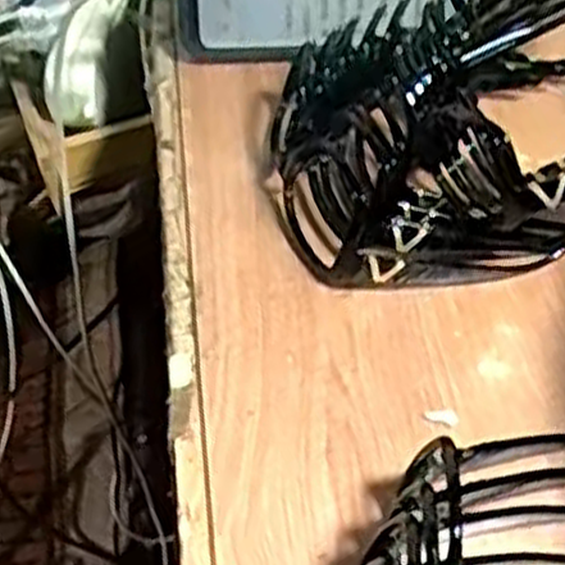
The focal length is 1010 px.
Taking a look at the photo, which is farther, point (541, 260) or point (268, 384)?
point (541, 260)

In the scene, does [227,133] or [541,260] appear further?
[227,133]

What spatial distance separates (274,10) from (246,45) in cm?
2.4

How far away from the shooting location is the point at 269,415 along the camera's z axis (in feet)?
1.303

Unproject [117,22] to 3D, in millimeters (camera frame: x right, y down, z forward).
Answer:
(-97, -153, 613)

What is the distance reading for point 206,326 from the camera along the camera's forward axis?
1.395 ft

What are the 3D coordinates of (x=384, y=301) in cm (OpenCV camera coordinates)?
(4.5, 0.8, 43.9)

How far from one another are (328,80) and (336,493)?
0.208 m

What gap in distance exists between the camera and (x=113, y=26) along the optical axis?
61.3 cm

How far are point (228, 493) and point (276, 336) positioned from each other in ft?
0.248

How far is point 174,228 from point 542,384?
0.578 ft

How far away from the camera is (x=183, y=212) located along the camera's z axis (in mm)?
469

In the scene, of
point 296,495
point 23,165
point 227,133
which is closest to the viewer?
point 296,495

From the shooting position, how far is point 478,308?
444mm

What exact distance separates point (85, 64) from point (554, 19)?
0.264m

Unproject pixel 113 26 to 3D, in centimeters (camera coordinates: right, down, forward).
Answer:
(-9.9, -15.0, 61.3)

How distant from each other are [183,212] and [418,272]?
0.111 metres

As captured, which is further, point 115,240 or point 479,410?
point 115,240

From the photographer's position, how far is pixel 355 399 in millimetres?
402

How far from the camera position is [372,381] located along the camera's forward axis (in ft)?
1.340

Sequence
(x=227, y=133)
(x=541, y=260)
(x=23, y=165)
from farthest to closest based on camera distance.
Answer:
(x=23, y=165) > (x=227, y=133) > (x=541, y=260)

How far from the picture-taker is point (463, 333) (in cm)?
43.4

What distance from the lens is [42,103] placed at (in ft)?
2.004
